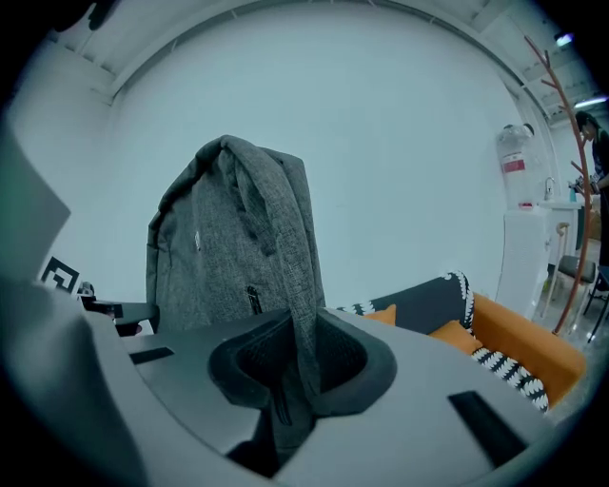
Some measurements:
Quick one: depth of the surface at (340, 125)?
Somewhere near 44.2 centimetres.

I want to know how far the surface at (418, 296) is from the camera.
Its depth is about 47.0 centimetres.

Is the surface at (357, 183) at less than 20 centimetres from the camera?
Nope.

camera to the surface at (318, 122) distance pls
About 44.5 centimetres.

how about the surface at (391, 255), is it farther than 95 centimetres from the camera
Nope.

